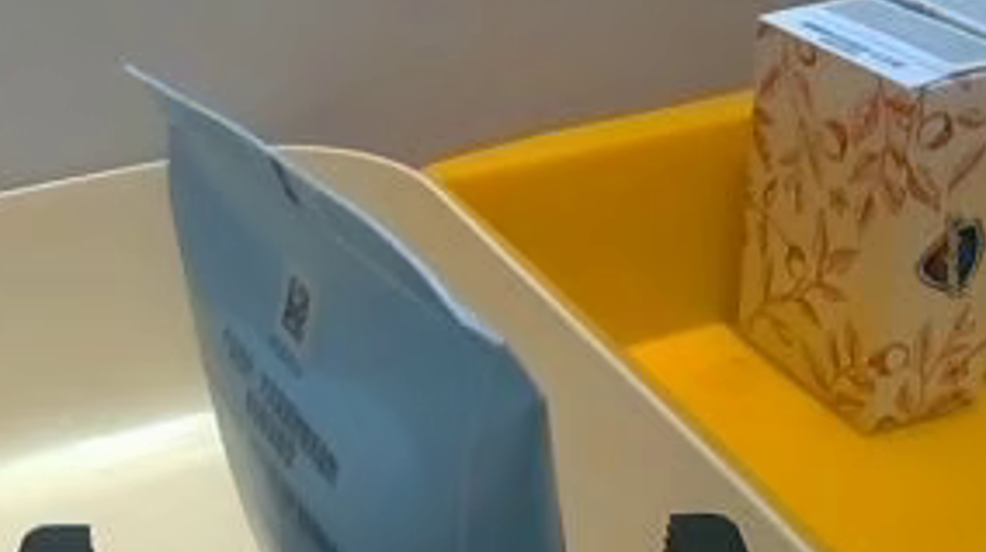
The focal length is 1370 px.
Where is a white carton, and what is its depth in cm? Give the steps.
Position in the image: (873, 269)
Edge pixels: (855, 420), (896, 9)
Span in pixels = √((896 - 855)² + (420 - 9)²) = 413 px
Real span ≈ 10.7 cm
Depth = focal length · real span / span in pixels = 1370 · 10.7 / 413 = 35.5 cm
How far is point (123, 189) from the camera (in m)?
0.366
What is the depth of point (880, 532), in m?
0.331
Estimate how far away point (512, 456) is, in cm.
10.0
